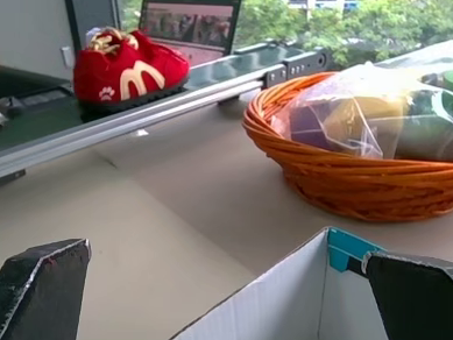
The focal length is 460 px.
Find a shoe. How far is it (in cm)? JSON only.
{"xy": [124, 72], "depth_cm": 52.9}
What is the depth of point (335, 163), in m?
0.37
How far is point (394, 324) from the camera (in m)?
0.09
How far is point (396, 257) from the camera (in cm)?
9.2
